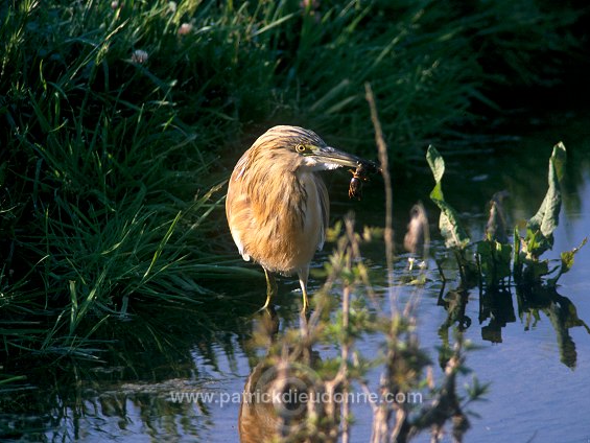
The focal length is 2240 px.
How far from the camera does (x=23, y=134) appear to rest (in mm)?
12018

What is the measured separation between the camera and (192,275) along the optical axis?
12.5m

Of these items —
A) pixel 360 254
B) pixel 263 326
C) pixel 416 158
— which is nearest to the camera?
pixel 263 326

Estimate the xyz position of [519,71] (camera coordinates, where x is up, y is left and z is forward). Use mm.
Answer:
(1423, -2132, 21309)

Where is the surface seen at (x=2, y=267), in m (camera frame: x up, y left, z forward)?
(-0.24, 1.51, 11.56)

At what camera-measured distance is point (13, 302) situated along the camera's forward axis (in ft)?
35.7

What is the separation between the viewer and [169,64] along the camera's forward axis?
1397cm

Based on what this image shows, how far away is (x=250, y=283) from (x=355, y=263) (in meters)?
0.71

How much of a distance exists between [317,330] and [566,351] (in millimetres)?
3976

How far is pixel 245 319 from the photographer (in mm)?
11594

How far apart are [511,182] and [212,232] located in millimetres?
3357

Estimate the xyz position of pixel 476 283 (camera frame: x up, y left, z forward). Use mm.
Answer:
(-339, -992, 12256)

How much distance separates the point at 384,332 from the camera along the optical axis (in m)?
6.64

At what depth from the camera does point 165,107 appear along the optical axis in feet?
44.8

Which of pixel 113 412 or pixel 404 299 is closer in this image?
pixel 113 412

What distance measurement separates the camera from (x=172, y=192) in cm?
1321

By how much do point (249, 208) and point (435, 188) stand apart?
3.30 feet

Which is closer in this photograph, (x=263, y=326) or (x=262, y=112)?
(x=263, y=326)

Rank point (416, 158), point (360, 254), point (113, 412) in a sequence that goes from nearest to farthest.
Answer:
point (113, 412) < point (360, 254) < point (416, 158)

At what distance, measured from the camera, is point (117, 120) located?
43.9 feet

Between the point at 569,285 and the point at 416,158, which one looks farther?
the point at 416,158

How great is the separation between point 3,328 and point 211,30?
4.53 meters

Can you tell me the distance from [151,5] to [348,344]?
8900 mm
